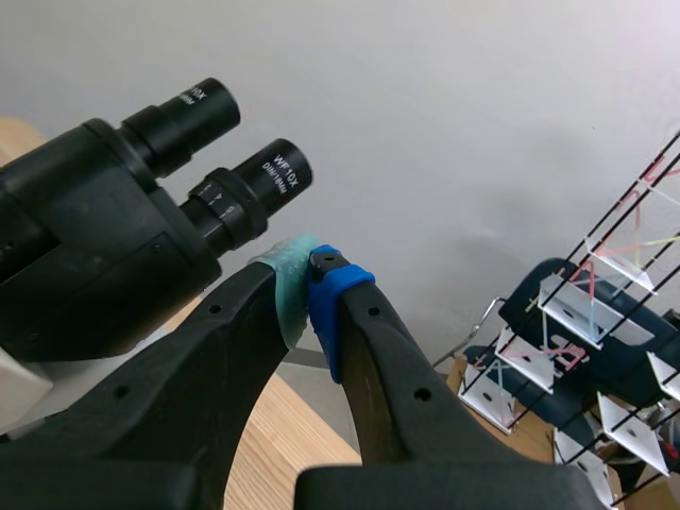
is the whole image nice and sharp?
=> no, it's a bit soft and grainy
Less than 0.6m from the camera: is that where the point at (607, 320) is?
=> Nope.
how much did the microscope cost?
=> can't tell from the photo
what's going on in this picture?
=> a tilted view past two dark gripper fingers with teal and blue tips, showing a black binocular microscope on the left and a black wire grid with white pieces and a dark chair on the right, against a pale wall.
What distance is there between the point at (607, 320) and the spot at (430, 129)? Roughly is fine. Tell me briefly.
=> Approximately 0.61m.
